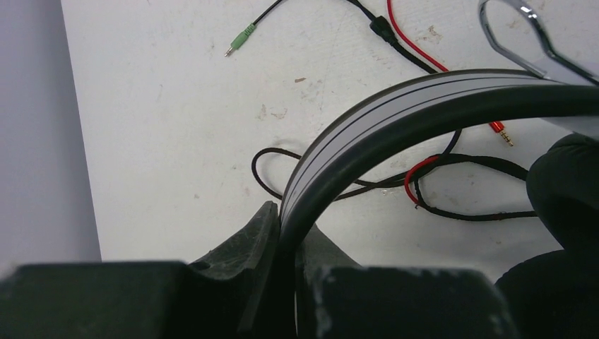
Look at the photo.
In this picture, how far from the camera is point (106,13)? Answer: ~17 inches
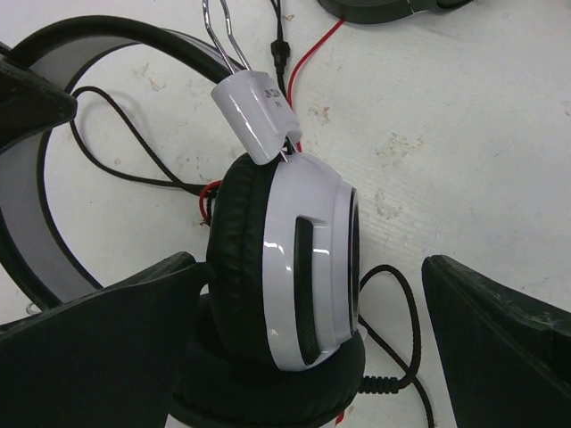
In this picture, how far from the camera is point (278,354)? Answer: ~5 inches
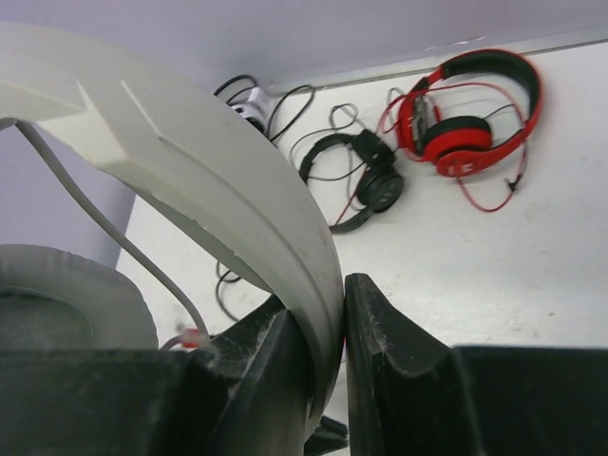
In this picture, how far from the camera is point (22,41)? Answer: ~3 inches
